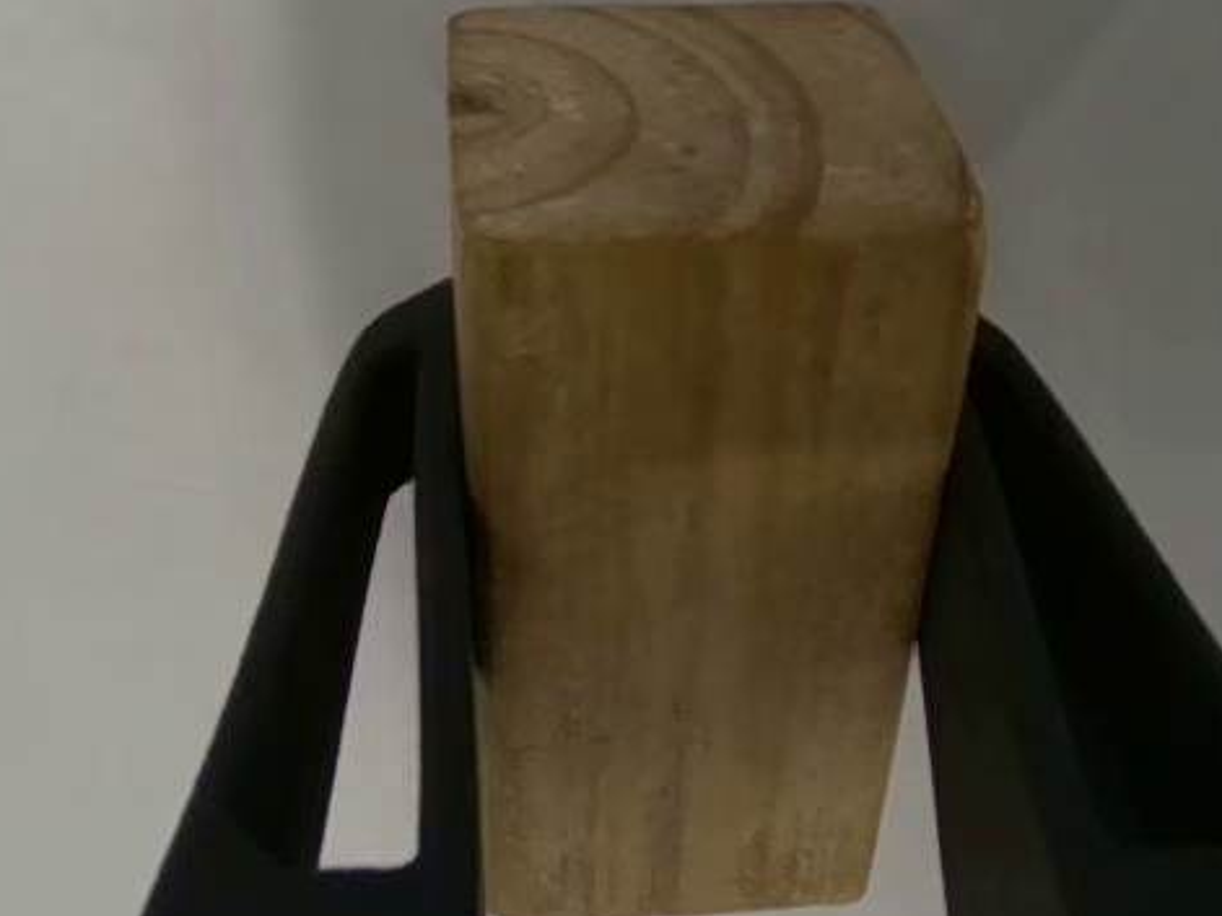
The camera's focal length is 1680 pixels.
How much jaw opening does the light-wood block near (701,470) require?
Approximately 3 centimeters.
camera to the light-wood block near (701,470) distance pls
Maybe 10 centimeters.
